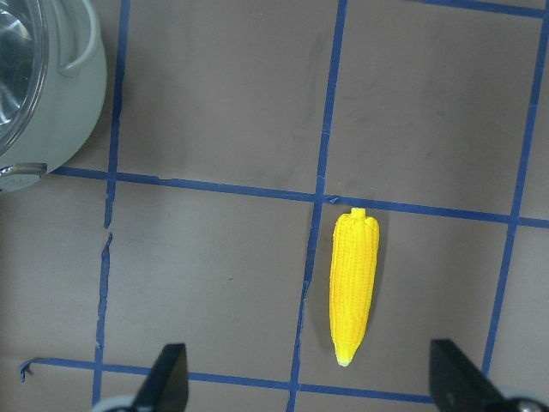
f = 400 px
Query: Moving the lid horizontally to reach the corn: right or left?
Result: right
Query: If the goal is to widen the gap to the lid, should the gripper travel up or down in the image?
Result: down
Query: in the photo, does the corn have to go down or up to get to the lid?
Result: up
Query: Would the fingertips move past the lid with the gripper advancing 0.66 m?
Result: yep
Query: Would the fingertips go beyond being level with the corn if the gripper moved 0.12 m the way it points?
Result: nope
